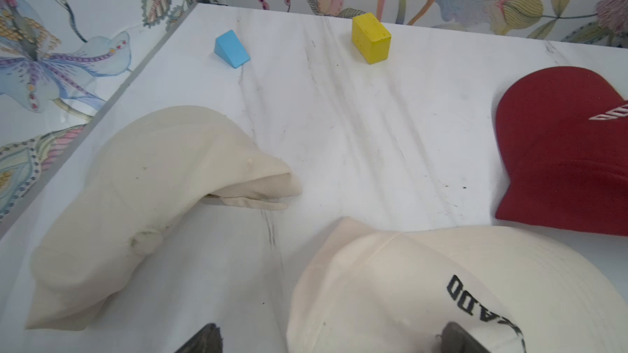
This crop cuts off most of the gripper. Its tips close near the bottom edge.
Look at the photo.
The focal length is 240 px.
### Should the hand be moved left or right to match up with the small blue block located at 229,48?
left

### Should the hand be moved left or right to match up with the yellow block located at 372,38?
right

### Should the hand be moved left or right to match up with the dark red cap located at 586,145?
right

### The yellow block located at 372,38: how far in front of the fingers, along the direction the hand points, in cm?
30.6 centimeters

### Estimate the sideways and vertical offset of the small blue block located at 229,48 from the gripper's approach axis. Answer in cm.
14.0 centimeters to the left; 12.1 centimeters up

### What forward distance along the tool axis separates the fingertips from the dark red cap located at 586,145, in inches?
5.0 inches

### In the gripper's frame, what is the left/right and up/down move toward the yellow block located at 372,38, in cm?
5.2 centimeters to the right; 13.1 centimeters up

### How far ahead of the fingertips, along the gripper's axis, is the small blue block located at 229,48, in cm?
31.3 centimeters

